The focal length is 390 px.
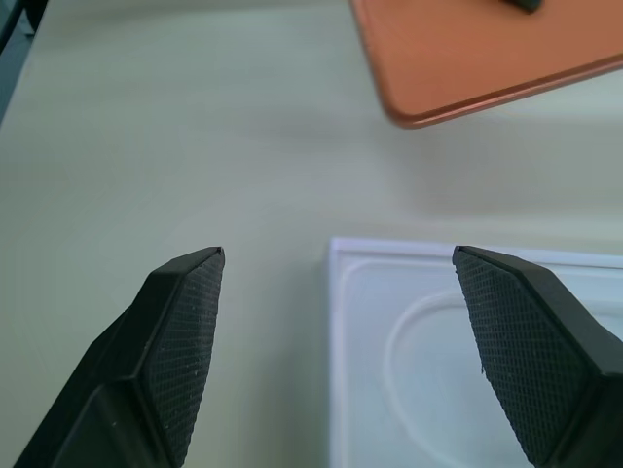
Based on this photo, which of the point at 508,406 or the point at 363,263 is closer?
the point at 508,406

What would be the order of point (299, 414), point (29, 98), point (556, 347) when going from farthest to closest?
point (29, 98), point (299, 414), point (556, 347)

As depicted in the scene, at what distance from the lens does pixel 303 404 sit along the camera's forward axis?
0.137 metres

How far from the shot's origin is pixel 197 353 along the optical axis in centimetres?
7.8

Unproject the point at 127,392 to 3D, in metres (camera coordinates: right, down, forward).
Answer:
(-0.027, 0.024, 0.057)

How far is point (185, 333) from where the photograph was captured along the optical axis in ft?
0.233

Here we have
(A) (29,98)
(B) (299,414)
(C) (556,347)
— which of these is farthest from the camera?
(A) (29,98)

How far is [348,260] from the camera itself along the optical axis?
0.566ft

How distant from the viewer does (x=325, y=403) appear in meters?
0.139

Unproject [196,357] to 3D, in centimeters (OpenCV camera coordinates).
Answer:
(-2.2, 2.5, 7.8)

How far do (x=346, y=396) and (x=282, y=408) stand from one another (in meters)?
0.024

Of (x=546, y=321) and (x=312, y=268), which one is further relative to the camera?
(x=312, y=268)

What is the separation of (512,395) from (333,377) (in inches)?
3.14

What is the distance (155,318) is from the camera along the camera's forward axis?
0.210 feet

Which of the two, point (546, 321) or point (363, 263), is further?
point (363, 263)

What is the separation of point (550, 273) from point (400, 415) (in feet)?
0.292

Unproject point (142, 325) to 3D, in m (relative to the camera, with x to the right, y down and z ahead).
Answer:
(-0.027, 0.015, 0.063)

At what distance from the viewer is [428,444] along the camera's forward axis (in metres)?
0.134

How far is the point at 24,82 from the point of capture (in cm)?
22.3

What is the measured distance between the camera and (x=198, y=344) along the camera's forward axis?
0.257 feet

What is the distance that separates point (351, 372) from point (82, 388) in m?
0.109
